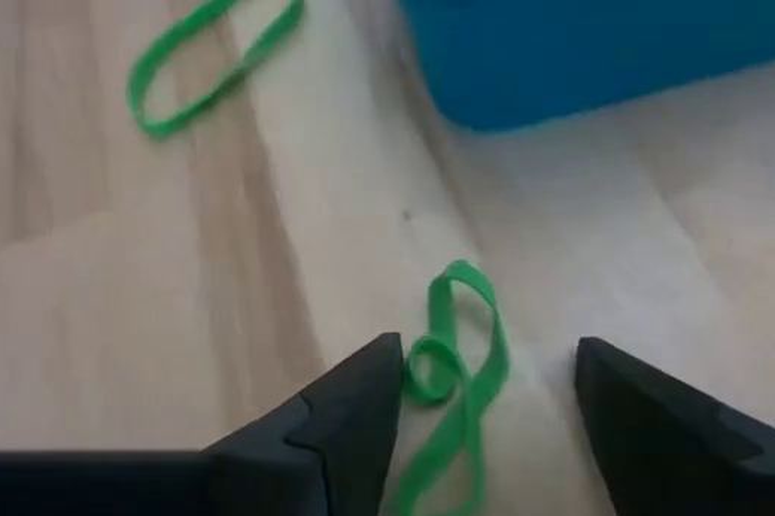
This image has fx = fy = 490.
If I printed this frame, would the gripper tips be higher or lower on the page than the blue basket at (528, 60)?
lower

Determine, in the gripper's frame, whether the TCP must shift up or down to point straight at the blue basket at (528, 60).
up

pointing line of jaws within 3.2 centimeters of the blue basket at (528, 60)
nope

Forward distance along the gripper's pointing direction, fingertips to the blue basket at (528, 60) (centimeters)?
2.3 centimeters

